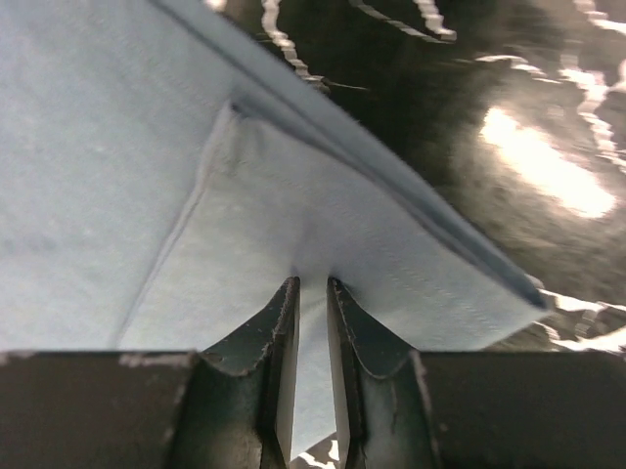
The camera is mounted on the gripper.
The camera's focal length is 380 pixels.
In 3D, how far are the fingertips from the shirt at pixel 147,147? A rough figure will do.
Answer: Straight-line range from the fingertips to the shirt at pixel 147,147: 85 mm.
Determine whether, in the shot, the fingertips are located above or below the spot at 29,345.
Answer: The fingertips appear above the spot at 29,345 in the shot.
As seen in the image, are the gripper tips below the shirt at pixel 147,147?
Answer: Yes.
